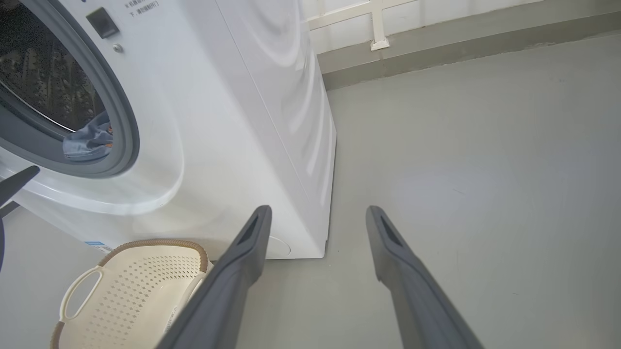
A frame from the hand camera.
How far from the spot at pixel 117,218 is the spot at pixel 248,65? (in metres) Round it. 0.40 metres
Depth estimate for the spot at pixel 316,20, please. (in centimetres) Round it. 85 centimetres
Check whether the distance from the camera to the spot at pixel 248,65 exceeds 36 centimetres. no
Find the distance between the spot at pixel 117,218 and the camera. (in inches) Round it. 17 inches
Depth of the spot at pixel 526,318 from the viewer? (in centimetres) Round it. 31 centimetres
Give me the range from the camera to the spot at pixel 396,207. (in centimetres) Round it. 49 centimetres
